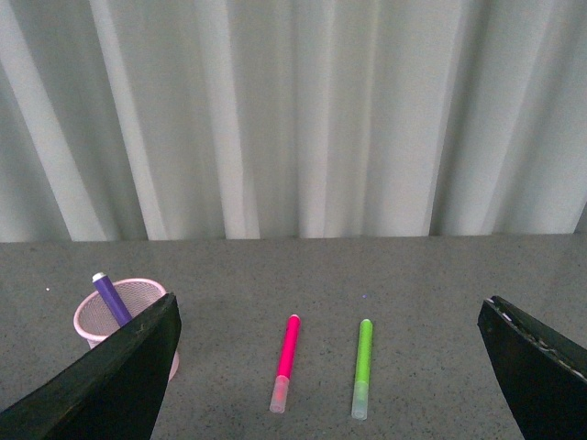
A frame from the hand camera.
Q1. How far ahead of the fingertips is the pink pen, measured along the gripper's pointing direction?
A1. Along the tool axis, the pink pen sits beyond the tool tip by 9 inches.

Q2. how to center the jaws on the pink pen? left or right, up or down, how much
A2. The lateral and vertical move bringing the gripper in line with the pink pen is 1 inch left and 11 inches down.

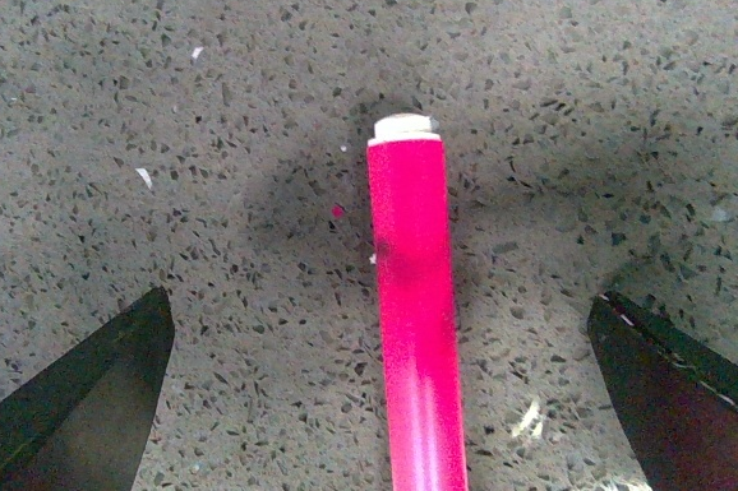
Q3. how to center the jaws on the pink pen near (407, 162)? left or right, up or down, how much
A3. The lateral and vertical move bringing the gripper in line with the pink pen is 0 inches right and 1 inch up.

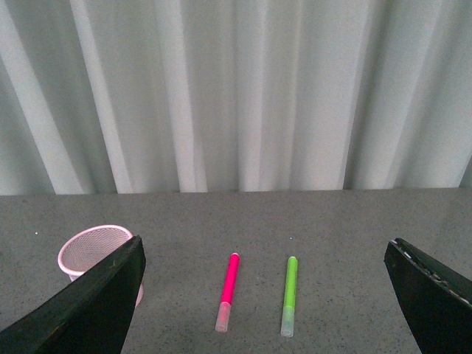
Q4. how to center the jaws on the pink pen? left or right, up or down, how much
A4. The lateral and vertical move bringing the gripper in line with the pink pen is 1 inch left and 11 inches down.

